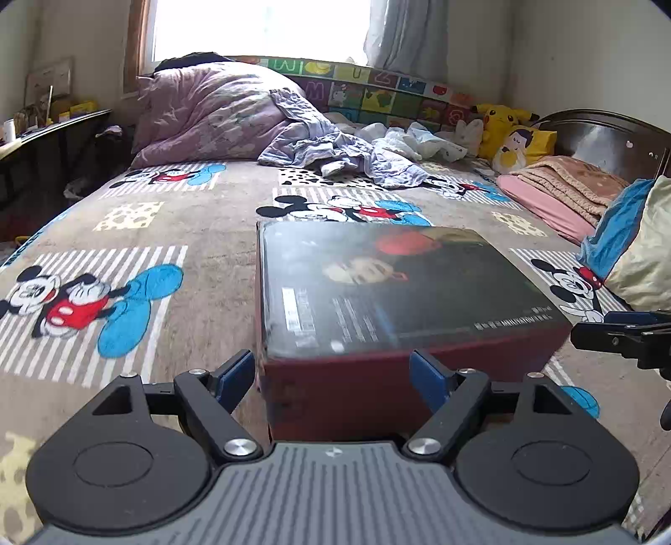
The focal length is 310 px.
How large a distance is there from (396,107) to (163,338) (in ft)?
5.446

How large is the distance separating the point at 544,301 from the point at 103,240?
67.6cm

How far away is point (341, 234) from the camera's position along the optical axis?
320mm

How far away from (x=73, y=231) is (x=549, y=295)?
0.962 meters

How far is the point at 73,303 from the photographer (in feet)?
1.060

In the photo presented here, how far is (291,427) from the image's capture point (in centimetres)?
20.1

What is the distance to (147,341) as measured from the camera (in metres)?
0.304

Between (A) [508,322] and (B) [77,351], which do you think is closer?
(A) [508,322]

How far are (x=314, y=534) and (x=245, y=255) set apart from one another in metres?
0.467

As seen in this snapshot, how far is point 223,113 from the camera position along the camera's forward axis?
92.5 centimetres

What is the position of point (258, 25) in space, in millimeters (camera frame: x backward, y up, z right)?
(-1177, 1291, -381)

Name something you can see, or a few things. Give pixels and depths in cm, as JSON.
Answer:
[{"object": "folded pink blanket", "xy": [562, 188], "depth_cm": 84.1}, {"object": "purple duvet", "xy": [214, 112], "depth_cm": 91.8}, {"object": "bed", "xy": [201, 260], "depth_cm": 45.1}]

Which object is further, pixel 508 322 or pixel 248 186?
pixel 248 186

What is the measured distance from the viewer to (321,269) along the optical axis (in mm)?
261

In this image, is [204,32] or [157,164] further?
[204,32]

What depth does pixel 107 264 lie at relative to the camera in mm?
410

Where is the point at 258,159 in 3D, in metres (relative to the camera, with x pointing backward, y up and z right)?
(-0.992, 0.408, -0.254)

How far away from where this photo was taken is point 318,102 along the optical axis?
1433mm
